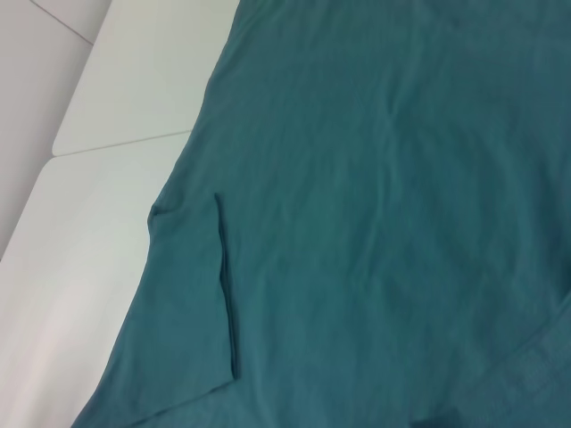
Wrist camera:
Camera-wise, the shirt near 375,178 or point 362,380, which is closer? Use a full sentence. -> Checking the shirt near 375,178 against point 362,380, the one with less depth is point 362,380.
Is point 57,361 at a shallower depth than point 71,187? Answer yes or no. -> yes
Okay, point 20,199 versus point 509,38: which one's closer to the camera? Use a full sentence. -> Between point 509,38 and point 20,199, the nearer to the camera turns out to be point 509,38.
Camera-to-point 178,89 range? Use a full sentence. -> In camera coordinates, point 178,89 has a depth of 66.0 cm.
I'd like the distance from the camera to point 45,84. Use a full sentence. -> By my estimate, point 45,84 is 85.8 cm from the camera.
